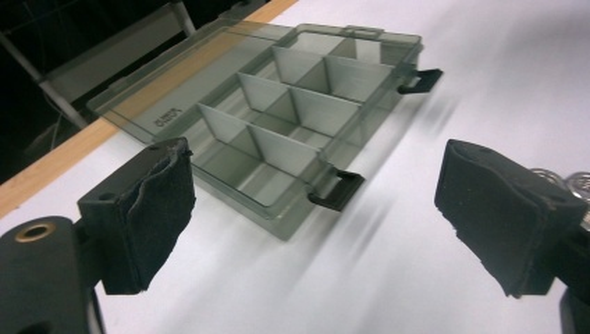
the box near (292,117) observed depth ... 257 mm
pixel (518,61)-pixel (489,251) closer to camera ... pixel (489,251)
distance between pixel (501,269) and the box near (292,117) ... 203 mm
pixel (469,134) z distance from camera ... 223 mm
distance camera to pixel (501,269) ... 73 mm
